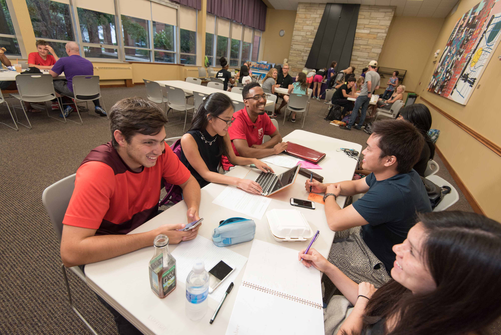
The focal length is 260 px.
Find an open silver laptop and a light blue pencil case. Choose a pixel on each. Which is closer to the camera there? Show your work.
Open silver laptop: at (273, 179), depth ≈ 153.9 cm
Light blue pencil case: at (234, 231), depth ≈ 101.2 cm
Compare the depths: 101.2 < 153.9
Answer: light blue pencil case
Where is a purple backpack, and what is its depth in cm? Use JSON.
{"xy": [170, 187], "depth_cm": 164.8}
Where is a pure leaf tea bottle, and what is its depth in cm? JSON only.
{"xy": [162, 268], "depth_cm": 79.3}
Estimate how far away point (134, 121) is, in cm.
102.4
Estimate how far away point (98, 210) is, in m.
0.957
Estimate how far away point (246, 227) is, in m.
1.037
